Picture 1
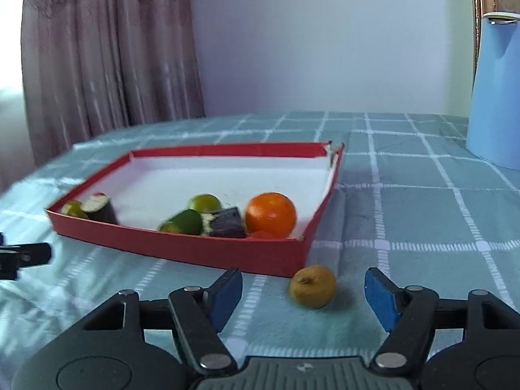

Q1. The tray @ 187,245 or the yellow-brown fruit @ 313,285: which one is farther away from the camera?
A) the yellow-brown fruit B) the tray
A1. B) the tray

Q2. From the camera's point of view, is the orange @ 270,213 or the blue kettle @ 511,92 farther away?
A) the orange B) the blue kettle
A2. B) the blue kettle

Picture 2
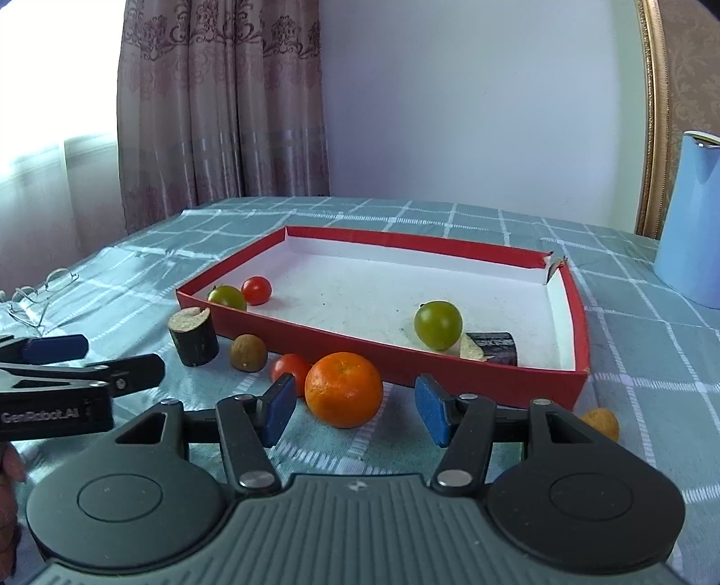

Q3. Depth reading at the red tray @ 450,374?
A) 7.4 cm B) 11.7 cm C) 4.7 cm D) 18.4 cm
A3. D) 18.4 cm

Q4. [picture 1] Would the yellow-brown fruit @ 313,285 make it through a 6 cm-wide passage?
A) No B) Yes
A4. B) Yes

